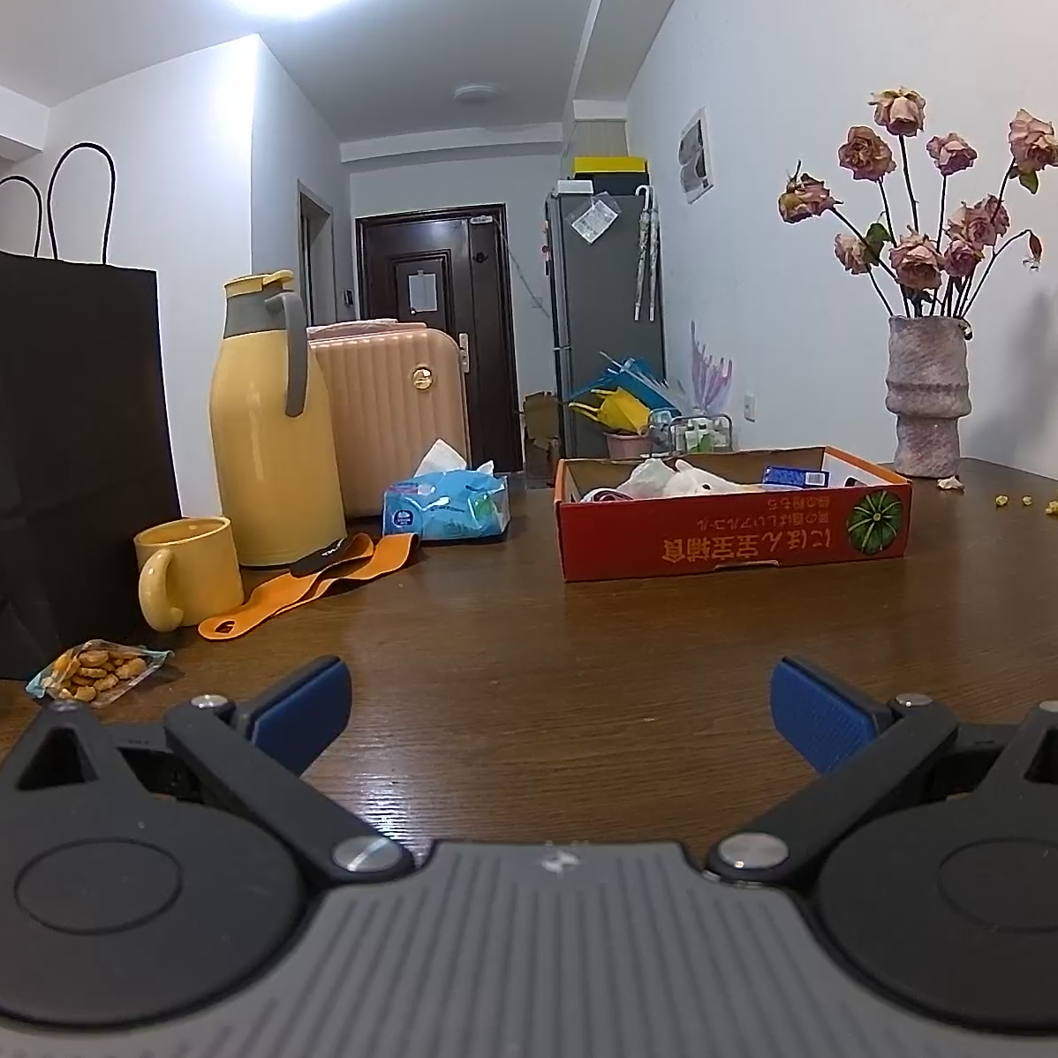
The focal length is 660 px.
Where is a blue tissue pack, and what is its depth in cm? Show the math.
Position in the image: (435, 505)
Opposite edges: (382, 509), (507, 502)
Apparent size = sqrt((507 - 382)^2 + (509 - 502)^2) = 125 px
Physical size ≈ 13.6 cm
Depth = focal length * physical size / apparent size = 660 * 13.6 / 125 = 71.8 cm
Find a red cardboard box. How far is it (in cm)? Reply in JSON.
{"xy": [857, 517], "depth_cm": 54.8}
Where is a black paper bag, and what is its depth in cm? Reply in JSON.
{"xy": [38, 366], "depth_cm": 37.2}
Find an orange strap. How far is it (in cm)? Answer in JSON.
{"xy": [283, 593], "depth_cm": 56.1}
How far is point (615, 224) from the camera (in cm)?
323.0
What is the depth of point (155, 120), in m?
2.418
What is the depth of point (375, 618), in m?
0.510
